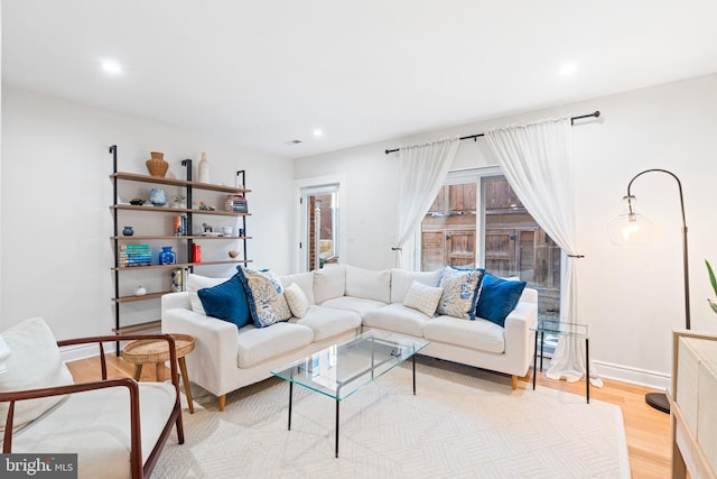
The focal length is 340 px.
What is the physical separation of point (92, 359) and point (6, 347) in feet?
8.75

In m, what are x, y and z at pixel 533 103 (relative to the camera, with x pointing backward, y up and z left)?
(-3.26, 1.31, -1.69)

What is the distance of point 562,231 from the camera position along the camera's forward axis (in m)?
3.20

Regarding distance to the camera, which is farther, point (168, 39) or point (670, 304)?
point (670, 304)

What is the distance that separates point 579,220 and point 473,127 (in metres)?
1.47

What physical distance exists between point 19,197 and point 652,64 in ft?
17.6

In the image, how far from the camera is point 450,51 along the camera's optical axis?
92.7 inches

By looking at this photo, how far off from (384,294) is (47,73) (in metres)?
3.62

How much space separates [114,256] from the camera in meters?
3.56

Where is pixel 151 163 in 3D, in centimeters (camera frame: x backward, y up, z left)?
(-371, 84, 227)

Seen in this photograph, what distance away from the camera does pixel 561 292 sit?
3320mm

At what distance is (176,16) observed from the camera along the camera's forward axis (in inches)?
79.1

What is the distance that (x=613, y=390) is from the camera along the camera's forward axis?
9.18ft

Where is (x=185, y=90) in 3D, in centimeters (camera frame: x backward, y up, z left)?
(-301, 133, 154)

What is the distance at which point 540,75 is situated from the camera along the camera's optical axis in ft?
8.85

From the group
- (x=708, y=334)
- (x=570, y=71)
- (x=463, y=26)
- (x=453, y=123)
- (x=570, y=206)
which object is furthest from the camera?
(x=453, y=123)

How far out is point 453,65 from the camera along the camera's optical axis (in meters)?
2.55

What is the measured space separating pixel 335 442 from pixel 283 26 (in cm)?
252

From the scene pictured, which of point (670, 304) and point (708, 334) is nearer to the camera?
point (708, 334)

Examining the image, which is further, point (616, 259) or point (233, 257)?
point (233, 257)

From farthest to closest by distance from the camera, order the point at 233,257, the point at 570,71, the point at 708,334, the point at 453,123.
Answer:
the point at 233,257 → the point at 453,123 → the point at 570,71 → the point at 708,334

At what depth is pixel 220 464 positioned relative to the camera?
183cm

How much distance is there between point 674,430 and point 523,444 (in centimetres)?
79
